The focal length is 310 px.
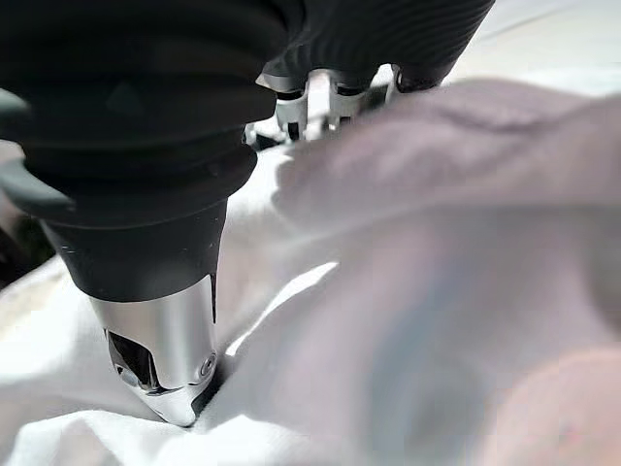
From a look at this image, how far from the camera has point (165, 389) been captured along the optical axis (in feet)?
0.253

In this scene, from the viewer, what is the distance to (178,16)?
0.037 metres

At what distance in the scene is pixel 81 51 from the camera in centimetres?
3.6

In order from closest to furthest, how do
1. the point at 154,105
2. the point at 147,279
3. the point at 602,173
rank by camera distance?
the point at 154,105, the point at 147,279, the point at 602,173

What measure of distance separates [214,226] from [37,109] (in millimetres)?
31

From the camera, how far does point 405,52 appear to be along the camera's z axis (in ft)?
0.244

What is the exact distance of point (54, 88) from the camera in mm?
39

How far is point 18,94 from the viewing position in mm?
38

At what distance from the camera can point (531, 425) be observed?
7.0 cm

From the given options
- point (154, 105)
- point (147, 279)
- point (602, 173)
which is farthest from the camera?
point (602, 173)

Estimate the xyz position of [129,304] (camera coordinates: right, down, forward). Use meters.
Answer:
(-0.034, 0.011, 0.062)

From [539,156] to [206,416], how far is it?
119mm

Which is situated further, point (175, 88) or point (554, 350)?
point (554, 350)

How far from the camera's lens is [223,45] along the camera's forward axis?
43 millimetres

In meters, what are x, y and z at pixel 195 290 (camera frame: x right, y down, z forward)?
(-0.022, 0.009, 0.067)

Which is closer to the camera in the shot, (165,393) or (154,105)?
(154,105)

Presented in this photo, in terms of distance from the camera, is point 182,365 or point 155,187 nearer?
point 155,187

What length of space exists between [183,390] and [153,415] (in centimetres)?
2.1

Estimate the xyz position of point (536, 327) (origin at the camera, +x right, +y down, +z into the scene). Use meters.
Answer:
(0.061, 0.020, 0.078)

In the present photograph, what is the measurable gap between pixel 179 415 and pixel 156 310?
0.123 ft

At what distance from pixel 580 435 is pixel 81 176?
0.112 meters

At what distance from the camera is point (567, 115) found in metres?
0.088
